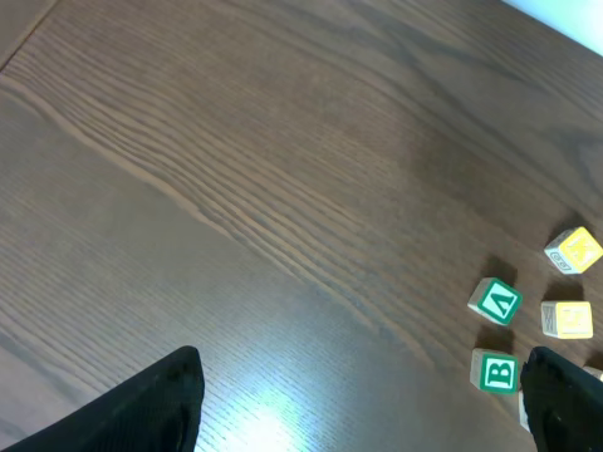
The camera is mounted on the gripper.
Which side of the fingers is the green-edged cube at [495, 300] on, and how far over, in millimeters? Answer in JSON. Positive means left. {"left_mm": -115}
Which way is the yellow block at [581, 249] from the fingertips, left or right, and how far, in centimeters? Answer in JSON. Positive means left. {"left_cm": -19.2}
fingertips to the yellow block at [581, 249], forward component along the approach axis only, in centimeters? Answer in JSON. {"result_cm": 23.7}
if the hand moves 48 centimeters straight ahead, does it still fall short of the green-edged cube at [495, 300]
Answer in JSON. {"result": false}
